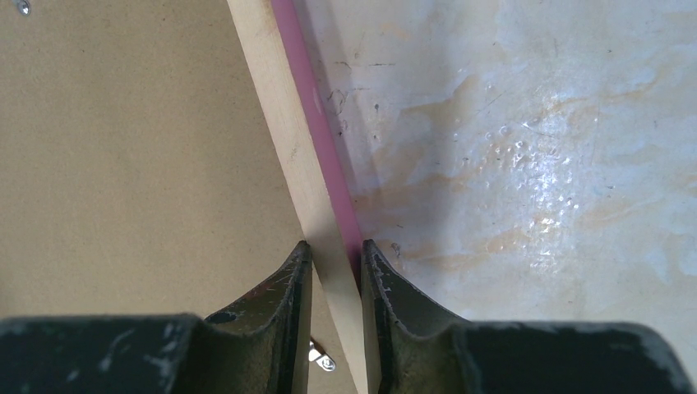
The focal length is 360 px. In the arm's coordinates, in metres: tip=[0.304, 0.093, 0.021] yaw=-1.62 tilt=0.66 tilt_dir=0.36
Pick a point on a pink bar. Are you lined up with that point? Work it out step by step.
Pink bar: at (325, 151)
Going straight down, the gripper lands at: (339, 248)
Offset right in the image ≈ -0.005 m
Offset up in the image ≈ 0.041 m
Image right, in the arm's axes = (cos(yaw), sin(yaw)) = (cos(-1.62), sin(-1.62)) = (-0.049, -0.999)
Image up, in the arm's axes = (-sin(yaw), cos(yaw)) = (0.999, -0.049)
Move = offset right × image right + offset up × image up = -0.005 × (-0.049, -0.999) + 0.041 × (0.999, -0.049) = (0.041, 0.003) m
Goal = tip + move = (0.304, 0.093) + (0.041, 0.003) = (0.345, 0.096) m
Distance to move = √(0.041² + 0.003²) = 0.041 m
Lined up (within 0.02 m)? 0.041 ≥ 0.02, so no
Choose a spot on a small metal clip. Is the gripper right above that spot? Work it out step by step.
Small metal clip: at (320, 357)
Going straight down, the gripper lands at: (339, 248)
Offset right in the image ≈ -0.010 m
Offset up in the image ≈ -0.059 m
Image right, in the arm's axes = (cos(yaw), sin(yaw)) = (cos(-1.62), sin(-1.62)) = (-0.049, -0.999)
Image up, in the arm's axes = (-sin(yaw), cos(yaw)) = (0.999, -0.049)
Move = offset right × image right + offset up × image up = -0.010 × (-0.049, -0.999) + (-0.059) × (0.999, -0.049) = (-0.058, 0.013) m
Goal = tip + move = (0.304, 0.093) + (-0.058, 0.013) = (0.246, 0.106) m
Distance to move = √((-0.058)² + 0.013²) = 0.059 m
Lined up (within 0.02 m)? 0.059 ≥ 0.02, so no
